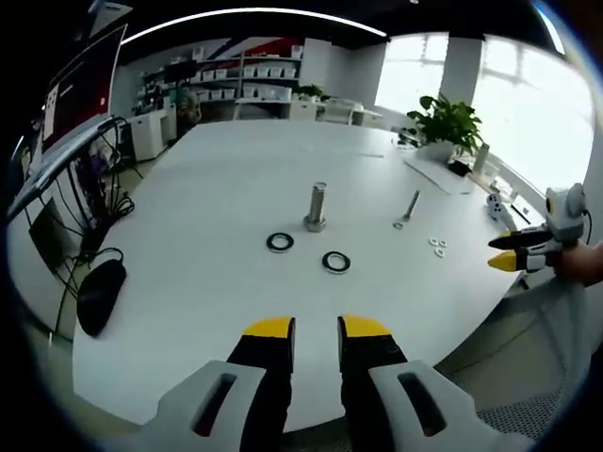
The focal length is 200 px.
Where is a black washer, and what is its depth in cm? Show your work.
Location: (287, 237)
Opposite edges: (267, 242), (293, 242)
Size in the image = 293 - 267 = 26 px
Real size ≈ 3.5 cm
Depth = focal length * real size / size in the image = 200 * 3.5 / 26 = 26.9 cm
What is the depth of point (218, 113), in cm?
394.0
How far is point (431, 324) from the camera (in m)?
0.185
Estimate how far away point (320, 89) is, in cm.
279.3
